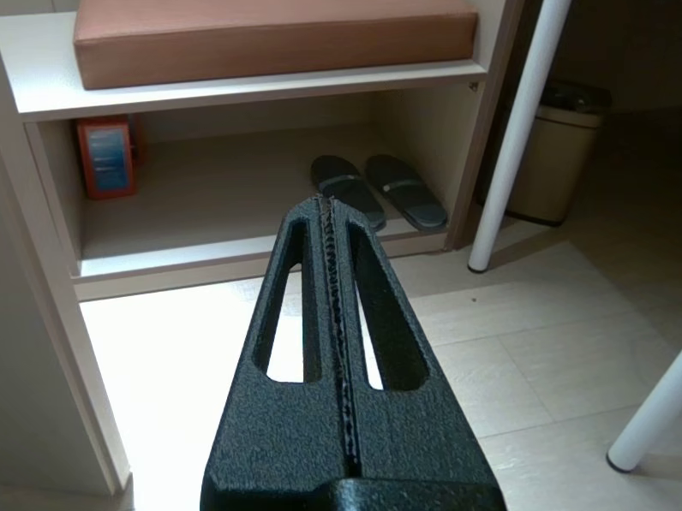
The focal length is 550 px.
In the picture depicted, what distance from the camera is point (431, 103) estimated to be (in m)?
1.231

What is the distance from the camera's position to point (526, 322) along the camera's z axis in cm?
111.2

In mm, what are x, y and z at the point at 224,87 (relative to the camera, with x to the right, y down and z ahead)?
(-194, -279, 900)

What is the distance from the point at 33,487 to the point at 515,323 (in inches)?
34.79

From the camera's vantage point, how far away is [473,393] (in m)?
0.986

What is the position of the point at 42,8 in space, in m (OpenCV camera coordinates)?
(-0.657, -0.547, 1.135)

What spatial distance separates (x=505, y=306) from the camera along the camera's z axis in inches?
44.87

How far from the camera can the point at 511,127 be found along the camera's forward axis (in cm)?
104.1

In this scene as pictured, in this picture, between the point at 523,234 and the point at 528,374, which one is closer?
the point at 528,374

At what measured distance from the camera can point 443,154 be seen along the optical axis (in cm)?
122.8

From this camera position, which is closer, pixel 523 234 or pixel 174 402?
pixel 174 402

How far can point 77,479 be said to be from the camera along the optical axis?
2.523ft

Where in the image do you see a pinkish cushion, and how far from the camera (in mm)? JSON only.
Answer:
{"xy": [268, 14], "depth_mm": 914}

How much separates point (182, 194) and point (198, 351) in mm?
419

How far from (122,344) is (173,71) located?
504mm

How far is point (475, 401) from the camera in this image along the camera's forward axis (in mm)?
974

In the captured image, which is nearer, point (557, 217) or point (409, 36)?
point (409, 36)

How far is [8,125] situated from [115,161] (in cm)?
78.0
